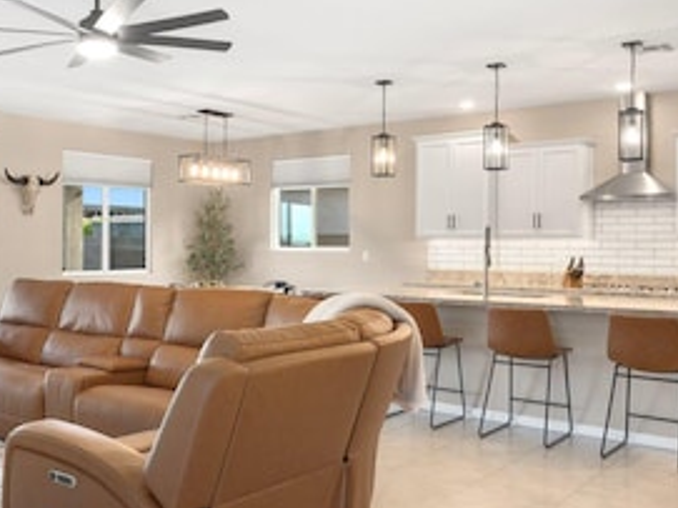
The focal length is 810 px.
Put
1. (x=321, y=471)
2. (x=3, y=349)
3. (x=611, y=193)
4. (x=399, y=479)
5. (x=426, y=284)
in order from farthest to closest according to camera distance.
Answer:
(x=426, y=284)
(x=611, y=193)
(x=3, y=349)
(x=399, y=479)
(x=321, y=471)

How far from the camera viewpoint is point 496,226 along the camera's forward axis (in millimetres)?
8536

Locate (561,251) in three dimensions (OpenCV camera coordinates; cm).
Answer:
(206, 0, 849)

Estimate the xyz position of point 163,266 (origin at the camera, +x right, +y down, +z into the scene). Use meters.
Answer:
(-2.22, 0.15, 10.10)

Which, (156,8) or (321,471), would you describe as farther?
(156,8)

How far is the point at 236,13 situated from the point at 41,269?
182 inches

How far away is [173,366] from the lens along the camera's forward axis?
15.6 feet

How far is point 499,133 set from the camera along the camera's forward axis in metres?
6.69

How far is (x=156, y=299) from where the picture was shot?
5307mm

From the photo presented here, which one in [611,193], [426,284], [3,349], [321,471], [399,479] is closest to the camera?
[321,471]

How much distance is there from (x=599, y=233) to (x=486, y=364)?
2.49 m

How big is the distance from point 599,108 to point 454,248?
6.15 feet

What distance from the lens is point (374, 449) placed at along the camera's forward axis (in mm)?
3515

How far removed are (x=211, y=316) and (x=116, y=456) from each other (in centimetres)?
249

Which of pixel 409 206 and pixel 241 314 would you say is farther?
pixel 409 206

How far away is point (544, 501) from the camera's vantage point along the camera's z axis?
14.4 ft

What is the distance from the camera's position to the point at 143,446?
112 inches

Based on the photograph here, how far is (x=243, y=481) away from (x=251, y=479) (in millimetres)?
37

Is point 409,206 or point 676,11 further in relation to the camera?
point 409,206

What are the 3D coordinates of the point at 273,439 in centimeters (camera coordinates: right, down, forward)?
(-22, 61, 265)

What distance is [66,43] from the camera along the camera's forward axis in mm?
5277

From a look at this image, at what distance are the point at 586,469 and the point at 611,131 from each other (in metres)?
3.99

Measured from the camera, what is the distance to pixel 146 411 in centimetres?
412
